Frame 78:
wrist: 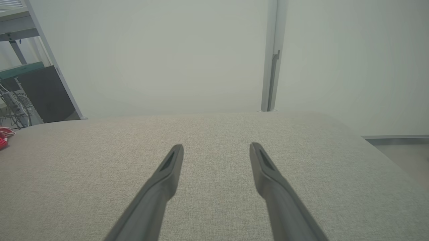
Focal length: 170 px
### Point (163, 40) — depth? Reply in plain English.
The depth of point (163, 40) is 68.2 cm.

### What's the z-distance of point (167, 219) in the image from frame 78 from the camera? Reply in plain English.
By my estimate, point (167, 219) in the image from frame 78 is 22.0 cm from the camera.

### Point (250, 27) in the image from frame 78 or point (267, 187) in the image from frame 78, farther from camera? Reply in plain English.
Looking at point (250, 27) in the image from frame 78 and point (267, 187) in the image from frame 78, the one further back is point (250, 27) in the image from frame 78.

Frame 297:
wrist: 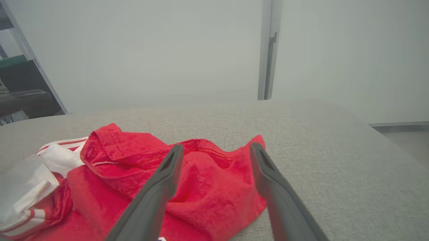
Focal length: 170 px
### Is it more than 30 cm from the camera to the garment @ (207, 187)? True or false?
false

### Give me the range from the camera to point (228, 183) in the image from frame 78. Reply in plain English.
The distance between the lens and point (228, 183) in the image from frame 78 is 26.1 cm.

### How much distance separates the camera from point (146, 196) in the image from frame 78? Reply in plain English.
The z-distance from the camera to point (146, 196) in the image from frame 78 is 6.8 cm.

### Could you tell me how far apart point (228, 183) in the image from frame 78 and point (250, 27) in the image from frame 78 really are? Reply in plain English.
The real-world distance between point (228, 183) in the image from frame 78 and point (250, 27) in the image from frame 78 is approximately 63.9 cm.

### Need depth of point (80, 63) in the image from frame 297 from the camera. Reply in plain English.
The depth of point (80, 63) in the image from frame 297 is 70.1 cm.

